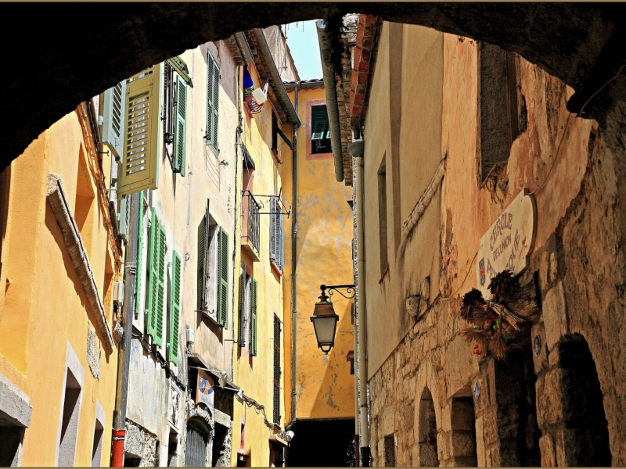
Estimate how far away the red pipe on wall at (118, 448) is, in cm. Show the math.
Endpoints: (119, 429), (116, 467)
Physical size ≈ 34.9 cm
Size in pixels = √((119 − 116)² + (467 − 429)²) = 38 px
Focal length ≈ 850 px
Distance from the camera = focal length × physical size ÷ size in pixels = 850 × 34.9 ÷ 38 = 780.7 cm
